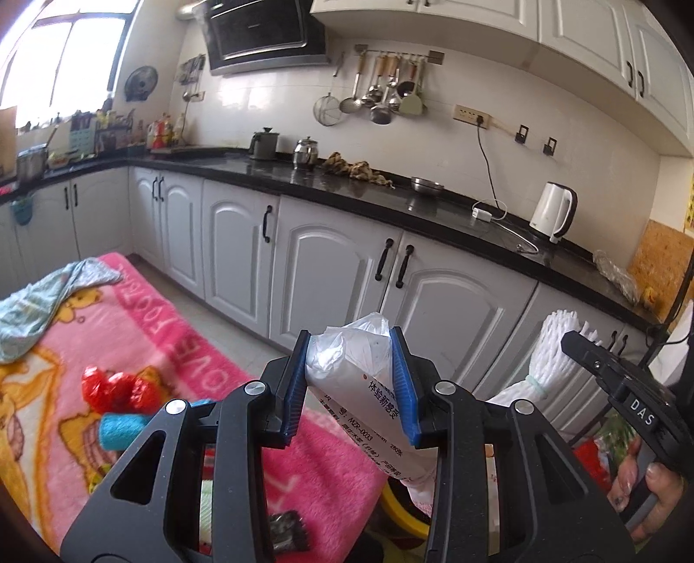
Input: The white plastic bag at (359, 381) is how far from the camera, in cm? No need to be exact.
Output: 10 cm
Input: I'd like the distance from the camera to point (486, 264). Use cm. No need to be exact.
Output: 62 cm
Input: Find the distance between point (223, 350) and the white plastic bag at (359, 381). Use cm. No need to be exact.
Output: 114 cm
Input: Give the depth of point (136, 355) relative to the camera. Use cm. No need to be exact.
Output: 30 cm
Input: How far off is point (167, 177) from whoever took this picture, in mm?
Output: 996 mm
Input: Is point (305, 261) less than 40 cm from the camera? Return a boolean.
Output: false
